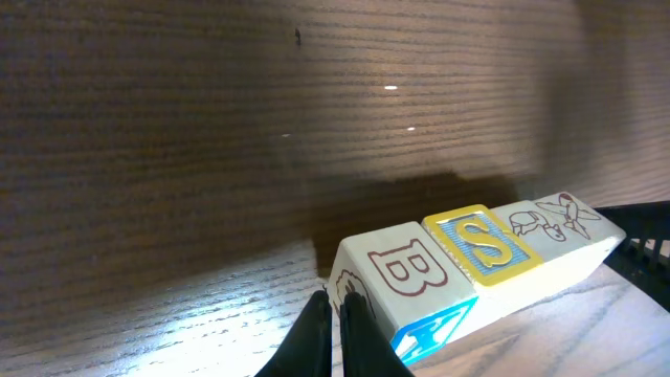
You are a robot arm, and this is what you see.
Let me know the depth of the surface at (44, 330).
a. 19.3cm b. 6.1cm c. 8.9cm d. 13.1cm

c

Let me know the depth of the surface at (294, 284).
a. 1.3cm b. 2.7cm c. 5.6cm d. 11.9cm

d

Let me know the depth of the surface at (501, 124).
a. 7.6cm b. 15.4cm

b

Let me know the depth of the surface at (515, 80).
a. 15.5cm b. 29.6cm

a

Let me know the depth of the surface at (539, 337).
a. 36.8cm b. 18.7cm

b

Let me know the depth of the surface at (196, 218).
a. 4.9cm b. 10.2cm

b

